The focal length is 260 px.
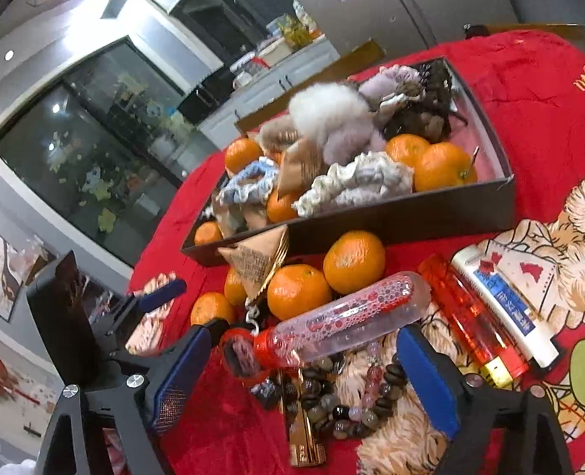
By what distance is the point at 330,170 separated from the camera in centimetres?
14.2

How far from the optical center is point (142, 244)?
158.0 centimetres

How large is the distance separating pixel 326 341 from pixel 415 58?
44.0cm

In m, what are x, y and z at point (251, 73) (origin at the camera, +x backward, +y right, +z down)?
(-1.630, -0.313, -1.236)

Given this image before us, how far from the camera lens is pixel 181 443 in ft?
0.506

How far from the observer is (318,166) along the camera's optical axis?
18.2 cm

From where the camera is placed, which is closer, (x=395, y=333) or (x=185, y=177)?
(x=395, y=333)

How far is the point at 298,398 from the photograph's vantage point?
0.399ft

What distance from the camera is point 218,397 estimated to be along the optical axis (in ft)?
0.545

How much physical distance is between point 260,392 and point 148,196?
1901mm

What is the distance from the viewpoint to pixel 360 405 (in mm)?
106

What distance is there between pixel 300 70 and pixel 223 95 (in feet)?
2.142

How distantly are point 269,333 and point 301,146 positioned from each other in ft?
0.417

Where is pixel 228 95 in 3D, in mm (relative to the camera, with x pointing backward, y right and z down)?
(-1734, -500, -1105)

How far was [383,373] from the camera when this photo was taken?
0.109 m

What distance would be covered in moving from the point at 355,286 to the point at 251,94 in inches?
72.90

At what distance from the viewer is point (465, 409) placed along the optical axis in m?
0.047

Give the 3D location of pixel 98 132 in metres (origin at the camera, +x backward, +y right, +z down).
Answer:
(-1.366, -1.416, -0.796)

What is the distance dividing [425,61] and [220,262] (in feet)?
1.056

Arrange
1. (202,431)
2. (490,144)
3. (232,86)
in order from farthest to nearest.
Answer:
1. (232,86)
2. (202,431)
3. (490,144)

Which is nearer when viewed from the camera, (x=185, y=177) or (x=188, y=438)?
(x=188, y=438)

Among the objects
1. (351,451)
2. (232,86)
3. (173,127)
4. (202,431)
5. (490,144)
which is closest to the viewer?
(351,451)
